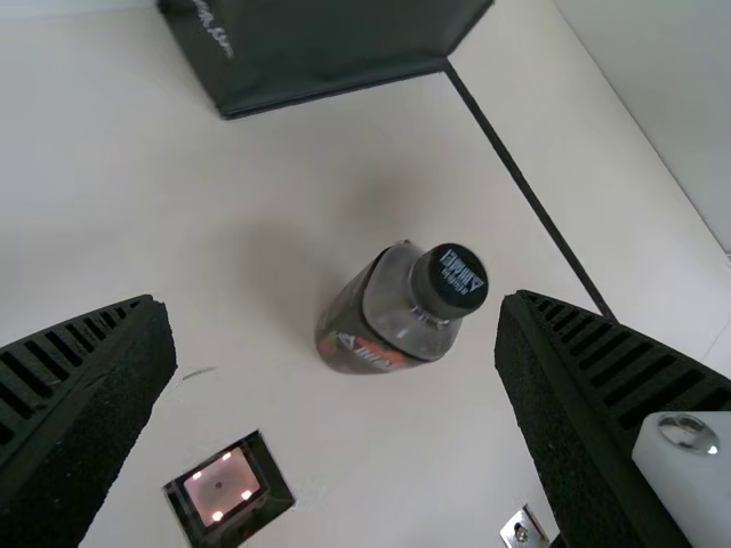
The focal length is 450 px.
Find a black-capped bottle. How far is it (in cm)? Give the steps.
Location: (394, 320)
Edges: (362, 271), (445, 353)
Size in pixels = √((445 - 362)² + (353 - 271)²) = 117 px
Physical size ≈ 7.0 cm
Depth = focal length × physical size / size in pixels = 450 × 7.0 / 117 = 26.9 cm
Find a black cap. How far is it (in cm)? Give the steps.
Location: (448, 276)
Edges: (412, 292), (484, 271)
Size in pixels = √((484 - 412)² + (292 - 271)²) = 75 px
Physical size ≈ 3.8 cm
Depth = focal length × physical size / size in pixels = 450 × 3.8 / 75 = 22.8 cm
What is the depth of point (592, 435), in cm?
7.1
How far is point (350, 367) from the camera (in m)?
0.321
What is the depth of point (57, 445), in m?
0.069
